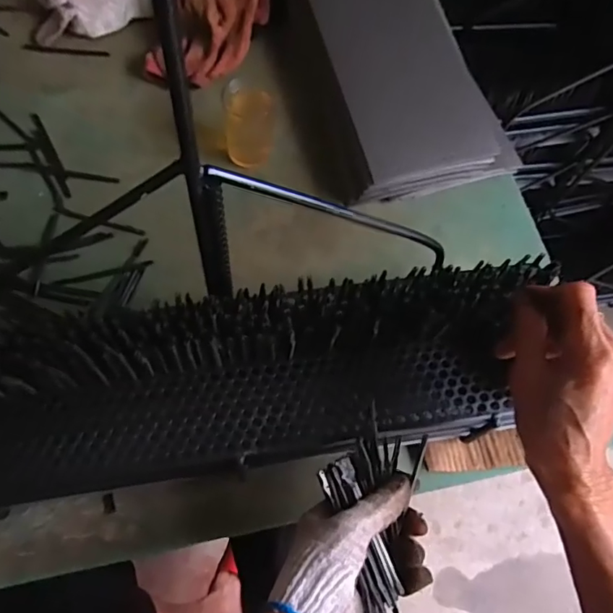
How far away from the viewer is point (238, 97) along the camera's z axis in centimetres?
58.8

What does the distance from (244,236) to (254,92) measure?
0.489ft

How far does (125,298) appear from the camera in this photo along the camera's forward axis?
545mm

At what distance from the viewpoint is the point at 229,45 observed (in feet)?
2.227

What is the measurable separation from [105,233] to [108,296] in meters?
0.081

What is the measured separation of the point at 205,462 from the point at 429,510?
798 millimetres

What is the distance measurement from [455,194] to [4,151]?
0.534 m

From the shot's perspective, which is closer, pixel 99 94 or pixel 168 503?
pixel 168 503

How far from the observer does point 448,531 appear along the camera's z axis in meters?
1.040

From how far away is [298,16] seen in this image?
71.8cm

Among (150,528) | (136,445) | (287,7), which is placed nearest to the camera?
(136,445)

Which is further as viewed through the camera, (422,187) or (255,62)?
(255,62)

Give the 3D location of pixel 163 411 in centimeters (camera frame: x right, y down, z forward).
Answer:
(-11.9, 8.8, 41.4)

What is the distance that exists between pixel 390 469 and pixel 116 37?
660 millimetres

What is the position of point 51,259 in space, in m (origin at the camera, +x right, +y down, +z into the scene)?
(-0.278, -0.048, 0.560)

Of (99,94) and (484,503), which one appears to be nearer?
(99,94)

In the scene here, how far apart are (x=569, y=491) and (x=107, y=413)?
343 mm

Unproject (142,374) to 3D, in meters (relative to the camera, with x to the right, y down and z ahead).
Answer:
(-0.139, 0.059, 0.426)

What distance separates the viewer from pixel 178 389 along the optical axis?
0.423 m

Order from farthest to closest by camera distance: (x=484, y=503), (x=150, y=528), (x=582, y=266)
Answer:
(x=582, y=266), (x=484, y=503), (x=150, y=528)

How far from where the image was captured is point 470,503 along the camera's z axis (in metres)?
1.062

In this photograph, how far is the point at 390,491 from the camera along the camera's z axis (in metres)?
0.365

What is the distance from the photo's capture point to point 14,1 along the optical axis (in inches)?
27.80
